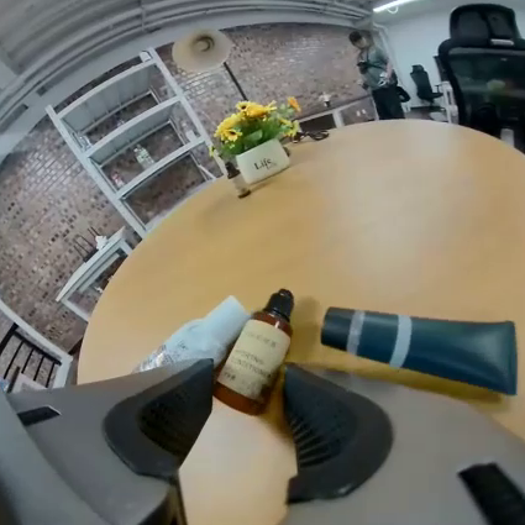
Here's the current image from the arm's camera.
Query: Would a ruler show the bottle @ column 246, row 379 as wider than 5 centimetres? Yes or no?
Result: No
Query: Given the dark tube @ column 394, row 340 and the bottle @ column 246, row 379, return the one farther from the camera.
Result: bottle
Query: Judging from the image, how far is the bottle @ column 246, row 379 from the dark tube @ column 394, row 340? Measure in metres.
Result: 0.078
